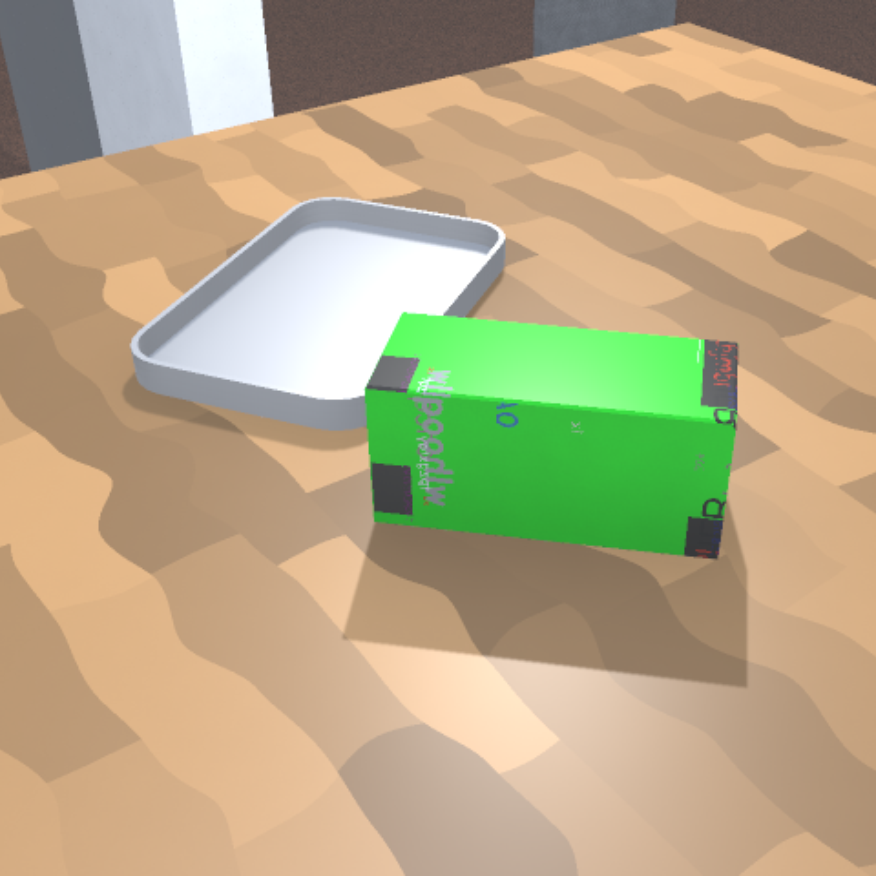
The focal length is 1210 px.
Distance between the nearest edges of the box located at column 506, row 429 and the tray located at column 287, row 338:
16 millimeters
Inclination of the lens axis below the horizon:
35 deg
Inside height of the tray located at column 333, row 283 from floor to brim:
10 millimeters
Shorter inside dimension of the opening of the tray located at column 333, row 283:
89 millimeters
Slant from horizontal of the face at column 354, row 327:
0 deg
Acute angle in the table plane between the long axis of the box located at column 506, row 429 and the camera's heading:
77 deg
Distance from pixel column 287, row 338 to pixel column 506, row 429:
139 millimeters
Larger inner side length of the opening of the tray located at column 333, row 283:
140 millimeters
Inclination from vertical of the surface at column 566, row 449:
0 deg
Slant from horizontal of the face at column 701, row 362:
0 deg
